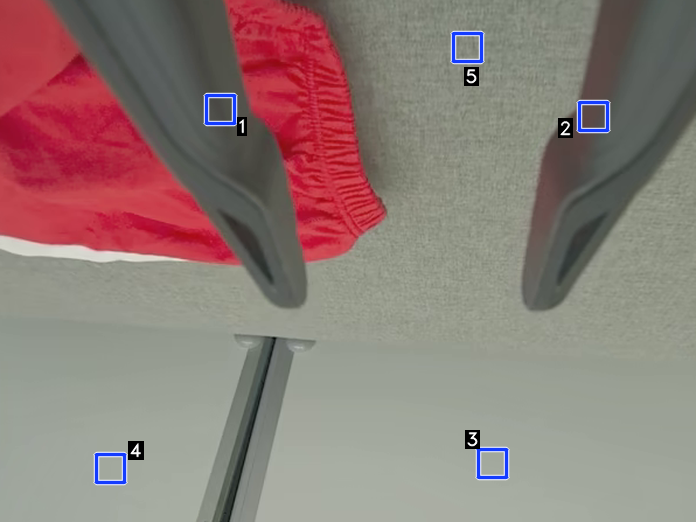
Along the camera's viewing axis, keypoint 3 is 639 millimeters out.
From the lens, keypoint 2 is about 73 millimeters away.
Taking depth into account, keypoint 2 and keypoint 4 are 751 millimeters apart.
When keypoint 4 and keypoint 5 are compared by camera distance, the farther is keypoint 4.
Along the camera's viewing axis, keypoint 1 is 77 millimeters out.
